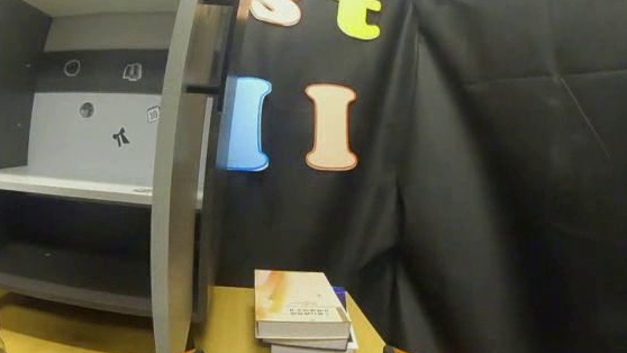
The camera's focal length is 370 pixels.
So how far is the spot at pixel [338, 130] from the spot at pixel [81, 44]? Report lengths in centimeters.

approximately 76.9 centimeters

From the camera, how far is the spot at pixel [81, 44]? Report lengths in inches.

approximately 25.3 inches

